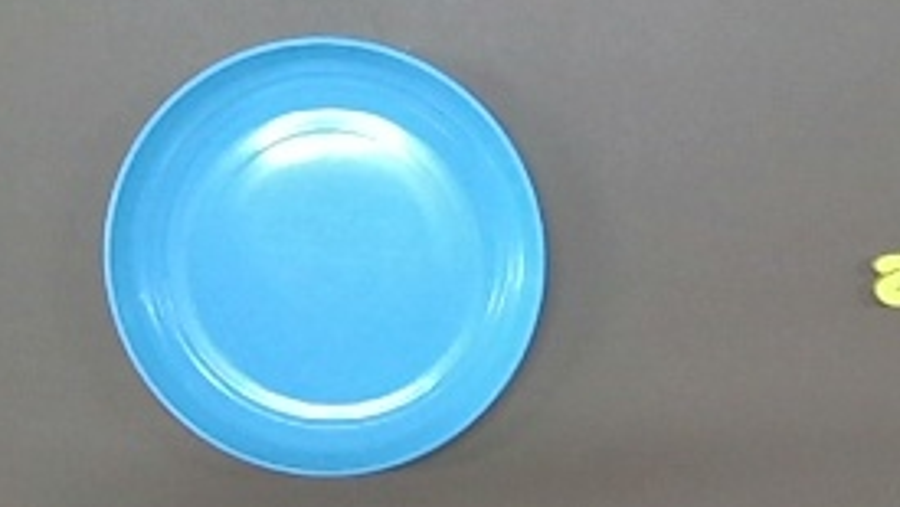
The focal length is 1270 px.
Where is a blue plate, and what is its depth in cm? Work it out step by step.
Position in the image: (322, 214)
Endpoints: (169, 102), (479, 412)
Size in the image = √((479 − 169)² + (412 − 102)²) = 438 px
True size ≈ 19.7 cm
Distance from the camera = focal length × true size / size in the image = 1270 × 19.7 / 438 = 57.1 cm
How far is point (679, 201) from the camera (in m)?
0.592
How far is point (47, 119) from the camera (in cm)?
58.4
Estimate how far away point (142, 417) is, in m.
0.601
